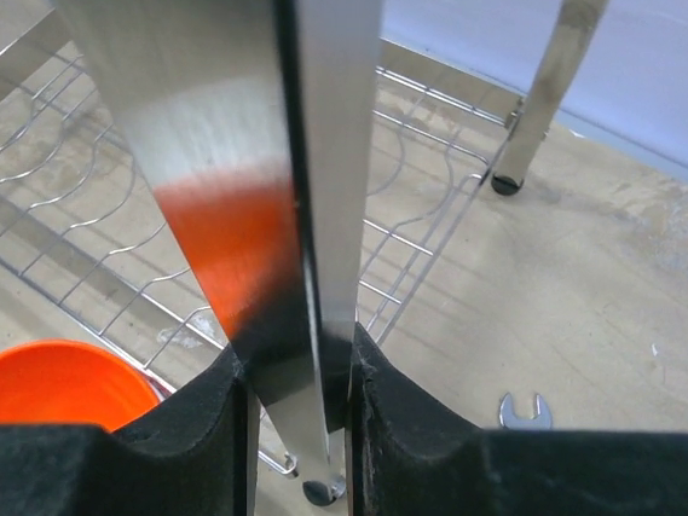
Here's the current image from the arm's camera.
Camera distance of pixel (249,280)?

approx. 0.072 m

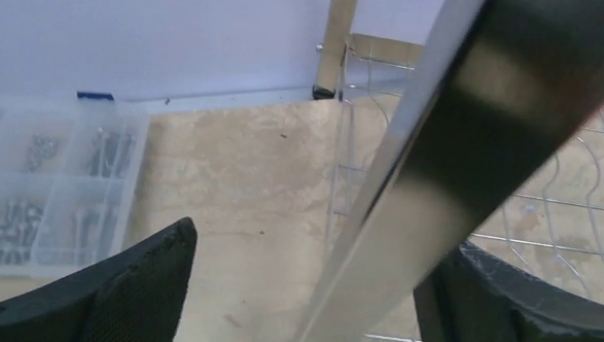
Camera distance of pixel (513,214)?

approx. 0.390 m

